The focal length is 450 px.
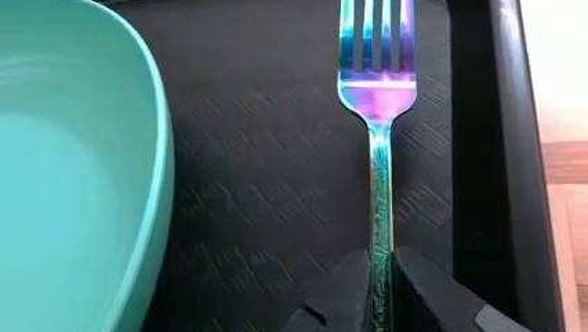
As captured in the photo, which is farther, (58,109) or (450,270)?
(58,109)

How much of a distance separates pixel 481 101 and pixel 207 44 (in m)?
0.13

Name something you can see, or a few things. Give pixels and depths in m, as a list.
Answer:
- tray [278, 190]: 0.152 m
- fork [376, 105]: 0.133 m
- plate [15, 177]: 0.189 m

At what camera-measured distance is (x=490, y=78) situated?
130 millimetres

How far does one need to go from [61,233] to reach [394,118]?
122 mm

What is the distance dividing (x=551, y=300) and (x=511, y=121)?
0.159ft

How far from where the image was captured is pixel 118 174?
17.2 cm

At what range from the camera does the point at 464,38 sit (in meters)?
0.16

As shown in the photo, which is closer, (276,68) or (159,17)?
(276,68)

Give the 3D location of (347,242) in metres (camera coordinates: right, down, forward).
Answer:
(0.016, 0.023, 0.133)

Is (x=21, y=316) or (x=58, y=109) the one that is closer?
(x=21, y=316)

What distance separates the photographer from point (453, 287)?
0.260 ft

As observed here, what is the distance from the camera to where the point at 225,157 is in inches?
6.60

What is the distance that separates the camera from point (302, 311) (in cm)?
7.2

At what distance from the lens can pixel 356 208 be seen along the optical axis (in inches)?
5.47

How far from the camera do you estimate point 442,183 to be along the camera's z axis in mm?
134

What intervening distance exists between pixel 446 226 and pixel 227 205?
0.239ft

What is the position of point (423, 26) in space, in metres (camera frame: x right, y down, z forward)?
(0.051, -0.054, 0.175)
